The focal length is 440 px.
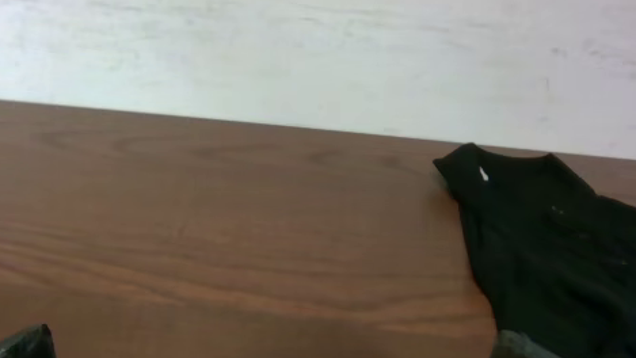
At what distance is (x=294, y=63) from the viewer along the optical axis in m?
0.571

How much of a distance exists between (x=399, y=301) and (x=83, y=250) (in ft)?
0.848

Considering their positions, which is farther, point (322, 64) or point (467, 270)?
point (322, 64)

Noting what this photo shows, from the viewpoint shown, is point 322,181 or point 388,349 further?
point 322,181

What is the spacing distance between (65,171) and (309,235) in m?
0.273

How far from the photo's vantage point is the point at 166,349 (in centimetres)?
27.2

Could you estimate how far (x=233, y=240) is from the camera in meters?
0.381

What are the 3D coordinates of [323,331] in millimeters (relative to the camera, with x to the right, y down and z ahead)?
(3, 107, 304)

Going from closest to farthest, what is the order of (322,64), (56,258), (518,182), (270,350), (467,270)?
(270,350) → (56,258) → (467,270) → (518,182) → (322,64)

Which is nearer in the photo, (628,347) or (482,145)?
(628,347)

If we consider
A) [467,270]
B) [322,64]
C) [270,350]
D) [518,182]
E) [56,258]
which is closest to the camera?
[270,350]

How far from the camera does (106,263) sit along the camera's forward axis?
1.097 feet

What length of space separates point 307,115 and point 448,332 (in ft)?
1.191

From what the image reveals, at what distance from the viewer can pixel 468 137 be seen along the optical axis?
0.616 metres

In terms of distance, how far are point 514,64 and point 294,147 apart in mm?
285

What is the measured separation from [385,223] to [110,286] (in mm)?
254

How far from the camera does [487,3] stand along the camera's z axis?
53.7cm

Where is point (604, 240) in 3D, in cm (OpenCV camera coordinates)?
(26.3, 5.8, 43.2)

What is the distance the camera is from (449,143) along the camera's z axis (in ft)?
2.030

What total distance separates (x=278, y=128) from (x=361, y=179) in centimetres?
16.1

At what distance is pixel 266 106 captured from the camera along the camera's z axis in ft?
1.963

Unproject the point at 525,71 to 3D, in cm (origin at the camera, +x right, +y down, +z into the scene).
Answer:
(25.1, -13.1, 57.3)

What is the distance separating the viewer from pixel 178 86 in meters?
0.587
